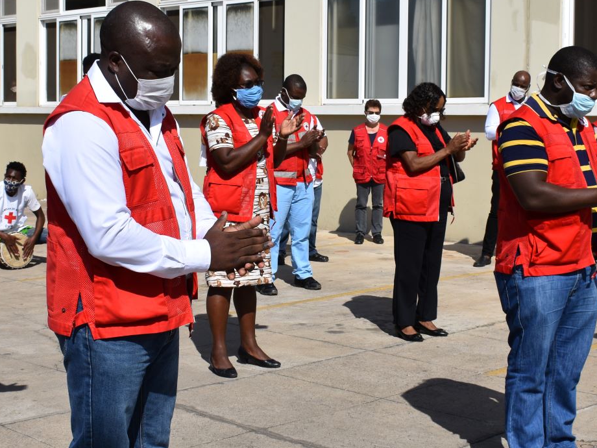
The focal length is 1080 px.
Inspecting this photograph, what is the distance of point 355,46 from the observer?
49.8 feet

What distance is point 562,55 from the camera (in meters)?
4.95

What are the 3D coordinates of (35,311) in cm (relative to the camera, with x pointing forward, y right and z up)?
(941, -229, -76)

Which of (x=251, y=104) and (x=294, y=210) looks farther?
(x=294, y=210)

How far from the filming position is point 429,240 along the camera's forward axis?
828 centimetres

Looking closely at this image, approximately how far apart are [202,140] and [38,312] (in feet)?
9.81

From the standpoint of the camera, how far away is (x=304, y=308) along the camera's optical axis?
31.4 feet

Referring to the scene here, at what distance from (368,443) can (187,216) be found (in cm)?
243

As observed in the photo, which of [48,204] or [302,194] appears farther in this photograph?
[302,194]

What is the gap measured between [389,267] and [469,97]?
307 cm

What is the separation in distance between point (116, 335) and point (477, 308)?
21.6 ft

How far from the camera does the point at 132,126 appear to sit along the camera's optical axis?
10.9ft

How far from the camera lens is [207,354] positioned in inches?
302

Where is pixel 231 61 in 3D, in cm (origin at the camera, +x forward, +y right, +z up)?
(712, -44, 107)

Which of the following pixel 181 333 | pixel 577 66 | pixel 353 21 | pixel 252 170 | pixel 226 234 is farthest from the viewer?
pixel 353 21

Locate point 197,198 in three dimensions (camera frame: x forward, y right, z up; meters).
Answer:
(3.77, -0.35, 0.09)

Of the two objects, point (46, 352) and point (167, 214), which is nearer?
point (167, 214)

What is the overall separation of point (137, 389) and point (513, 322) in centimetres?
219

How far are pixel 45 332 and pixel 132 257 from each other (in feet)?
18.2

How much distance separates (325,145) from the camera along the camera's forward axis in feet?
33.6

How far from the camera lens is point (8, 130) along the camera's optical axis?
2084cm

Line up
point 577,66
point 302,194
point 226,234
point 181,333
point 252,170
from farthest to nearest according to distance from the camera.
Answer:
point 302,194
point 181,333
point 252,170
point 577,66
point 226,234

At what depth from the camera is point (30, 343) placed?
8.05 metres
